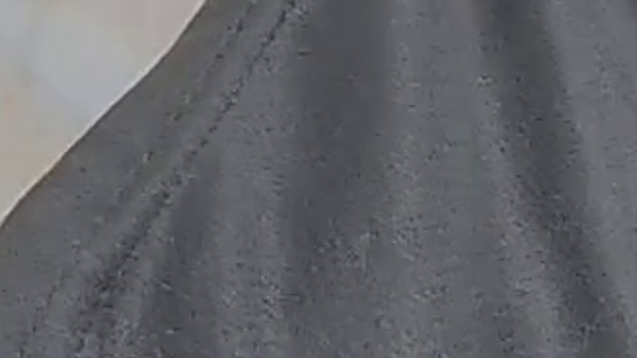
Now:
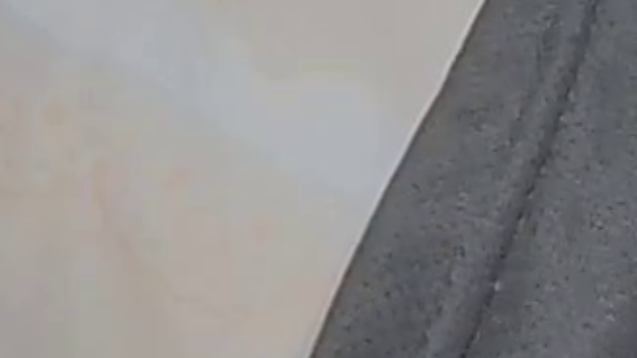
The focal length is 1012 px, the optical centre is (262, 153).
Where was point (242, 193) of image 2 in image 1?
out of view
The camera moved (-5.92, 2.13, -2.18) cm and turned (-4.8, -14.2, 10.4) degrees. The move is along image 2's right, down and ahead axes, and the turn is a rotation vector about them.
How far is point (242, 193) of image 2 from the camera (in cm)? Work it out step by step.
Match in image 1: out of view, so can't triangulate
Depth by eye ≈ 12.2 cm
